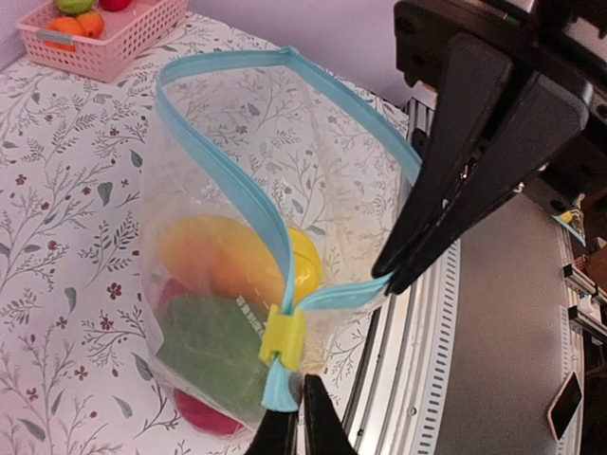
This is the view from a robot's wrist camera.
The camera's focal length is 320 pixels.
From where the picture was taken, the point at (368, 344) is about 365 mm away.
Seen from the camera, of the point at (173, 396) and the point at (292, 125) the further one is the point at (292, 125).
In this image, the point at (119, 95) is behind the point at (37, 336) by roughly 168 mm.
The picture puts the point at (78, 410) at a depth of 221 mm.
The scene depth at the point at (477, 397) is 366 mm.
